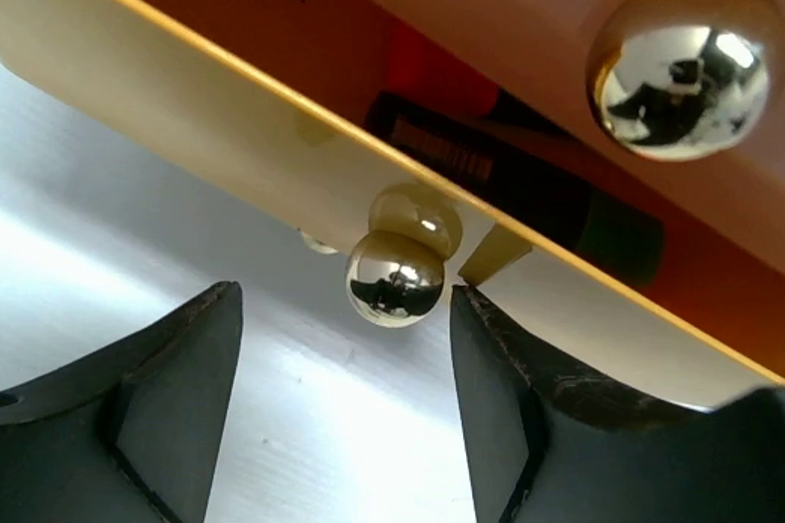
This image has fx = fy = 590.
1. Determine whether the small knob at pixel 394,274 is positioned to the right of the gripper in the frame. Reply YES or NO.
YES
